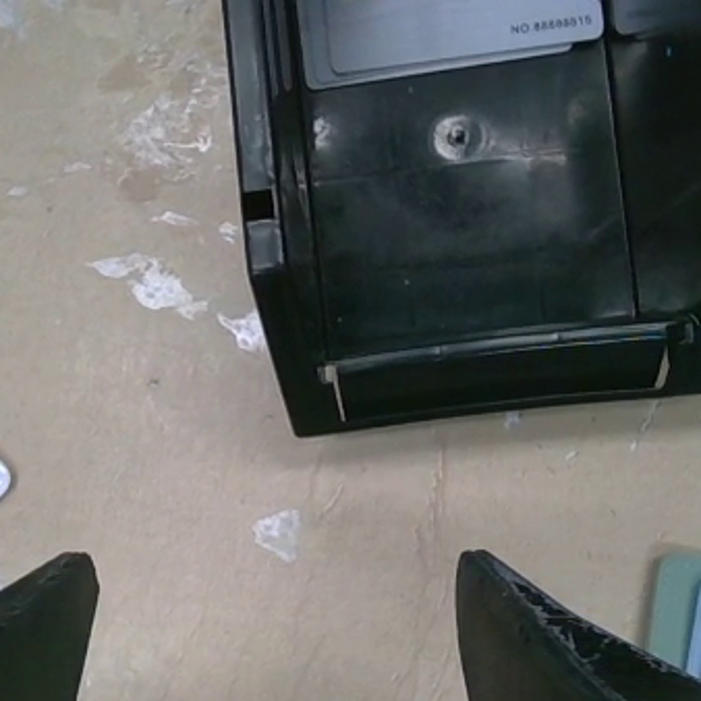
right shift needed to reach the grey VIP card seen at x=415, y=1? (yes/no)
yes

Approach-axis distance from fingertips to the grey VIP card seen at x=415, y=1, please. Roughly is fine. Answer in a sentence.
Ignoring sideways offset, the grey VIP card seen at x=415, y=1 is ahead of the fingertips along the approach axis by 19 cm.

